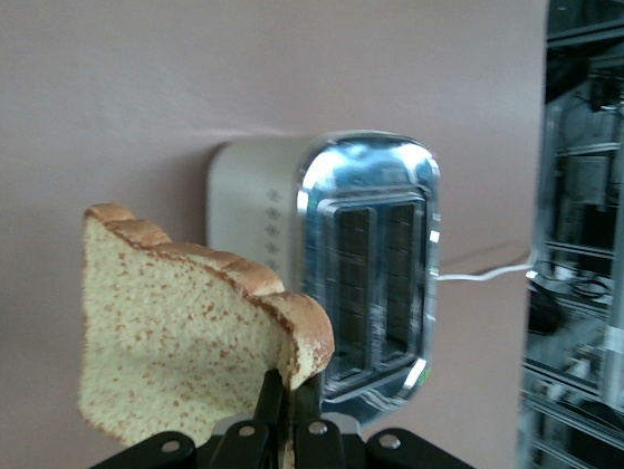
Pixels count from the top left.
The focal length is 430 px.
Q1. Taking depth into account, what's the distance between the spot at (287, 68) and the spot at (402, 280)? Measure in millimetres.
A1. Roughly 264 millimetres.

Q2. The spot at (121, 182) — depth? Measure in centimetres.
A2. About 39.4 centimetres.

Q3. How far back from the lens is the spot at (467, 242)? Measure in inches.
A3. I'd estimate 28.3 inches.

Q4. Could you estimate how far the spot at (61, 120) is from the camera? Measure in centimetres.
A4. The depth is 36.1 centimetres.

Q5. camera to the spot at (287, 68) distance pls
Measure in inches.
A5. The spot at (287, 68) sits about 18.7 inches away.

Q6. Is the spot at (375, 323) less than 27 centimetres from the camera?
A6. Nope.

